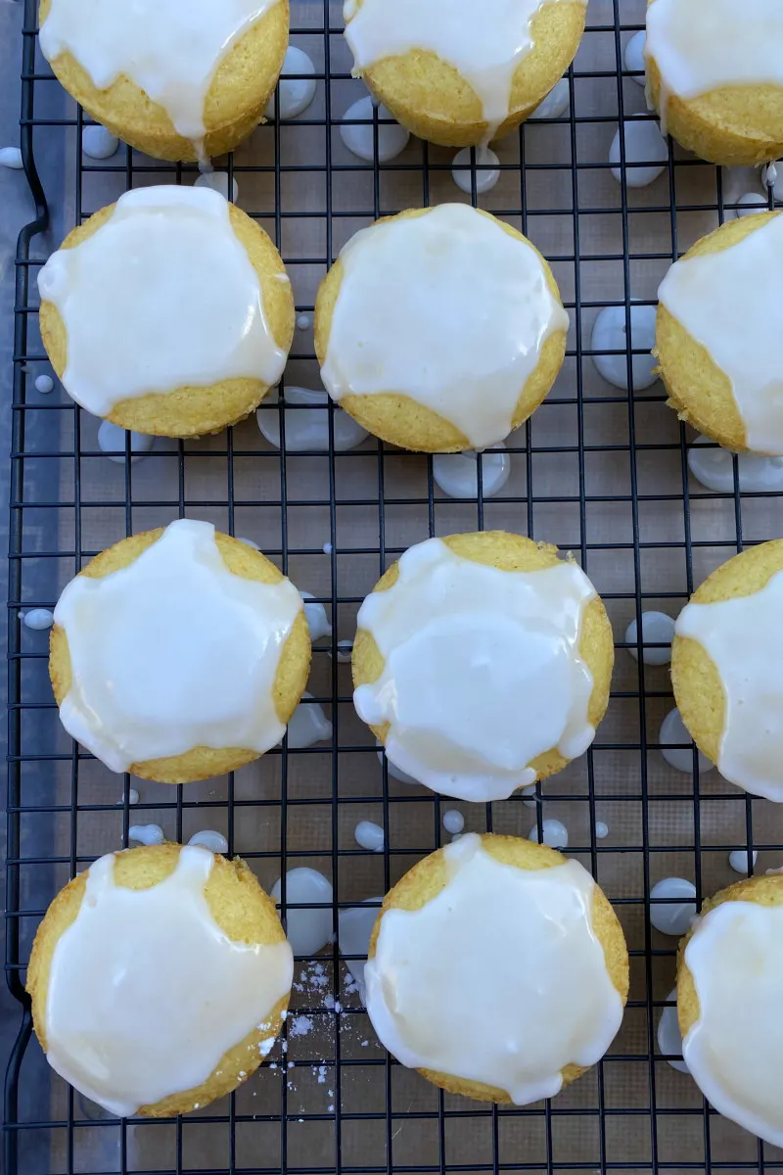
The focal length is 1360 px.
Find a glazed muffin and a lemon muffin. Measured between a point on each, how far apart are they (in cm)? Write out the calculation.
Glazed muffin: pixel (159, 980), depth ~ 35.1 cm
Lemon muffin: pixel (498, 970), depth ~ 35.1 cm
Difference across the image ~ 8.8 cm
Depth difference = 35.1 - 35.1 = 0.0 cm
Distance = sqrt(difference across the image**2 + depth difference**2) = sqrt(8.8**2 + 0.0**2) = 8.8 cm
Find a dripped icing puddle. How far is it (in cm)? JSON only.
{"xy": [309, 423], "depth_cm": 39.7}
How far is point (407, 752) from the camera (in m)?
0.361
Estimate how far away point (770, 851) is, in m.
0.395
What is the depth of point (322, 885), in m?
0.395
